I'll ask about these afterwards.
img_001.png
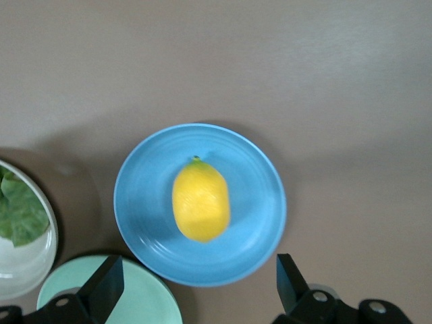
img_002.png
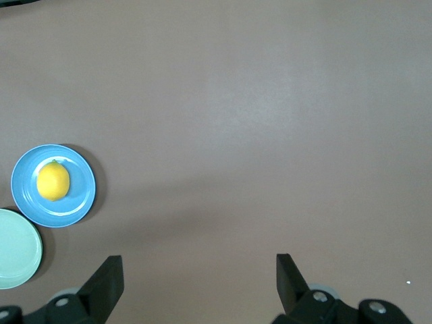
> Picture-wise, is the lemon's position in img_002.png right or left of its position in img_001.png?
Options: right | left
left
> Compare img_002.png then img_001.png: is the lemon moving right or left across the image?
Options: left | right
right
